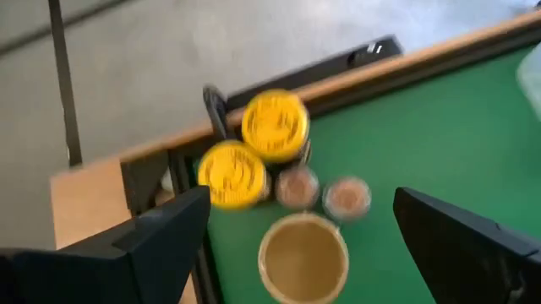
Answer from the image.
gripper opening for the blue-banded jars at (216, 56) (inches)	not visible
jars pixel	(275, 126)
